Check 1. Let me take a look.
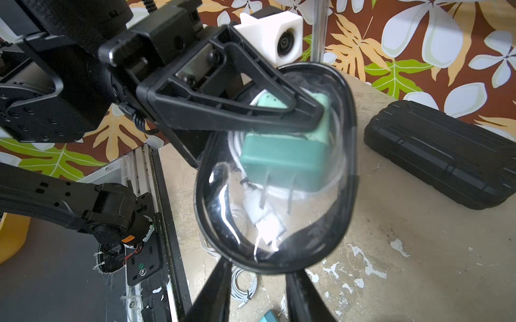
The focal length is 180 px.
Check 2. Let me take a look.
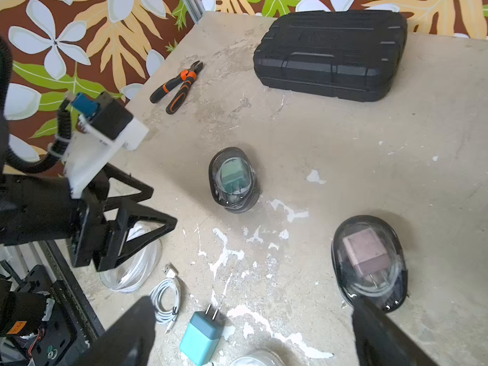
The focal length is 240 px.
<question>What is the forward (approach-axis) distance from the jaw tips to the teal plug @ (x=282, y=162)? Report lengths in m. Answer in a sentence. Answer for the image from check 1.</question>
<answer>Ignoring sideways offset, the teal plug @ (x=282, y=162) is ahead of the fingertips along the gripper's axis by 0.010 meters.</answer>
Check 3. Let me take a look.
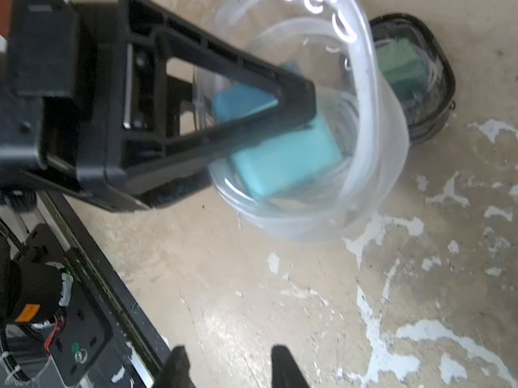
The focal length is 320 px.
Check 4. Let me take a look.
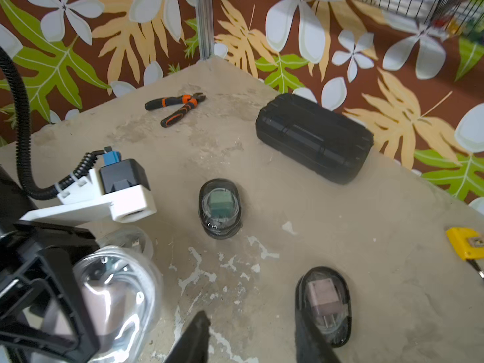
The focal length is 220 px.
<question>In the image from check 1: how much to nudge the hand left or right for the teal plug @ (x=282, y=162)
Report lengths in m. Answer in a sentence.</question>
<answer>Measured sideways from the fingers, the position of the teal plug @ (x=282, y=162) is 0.011 meters right.</answer>
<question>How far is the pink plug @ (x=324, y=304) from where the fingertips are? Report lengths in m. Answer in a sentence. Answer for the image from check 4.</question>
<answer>The pink plug @ (x=324, y=304) is located 0.272 meters from the end effector's fingertips.</answer>
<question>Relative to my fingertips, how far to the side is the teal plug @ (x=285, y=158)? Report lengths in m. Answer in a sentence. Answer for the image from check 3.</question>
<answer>The lateral move that lines the hand up with the teal plug @ (x=285, y=158) is 0.023 meters right.</answer>
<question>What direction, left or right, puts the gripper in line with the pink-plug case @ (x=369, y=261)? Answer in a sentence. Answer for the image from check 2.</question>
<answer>Compared with the jaws, the pink-plug case @ (x=369, y=261) is off to the right.</answer>
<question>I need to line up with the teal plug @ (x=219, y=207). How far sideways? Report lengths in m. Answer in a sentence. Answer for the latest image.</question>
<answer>The side offset from the fingertips to the teal plug @ (x=219, y=207) works out to 0.058 meters left.</answer>
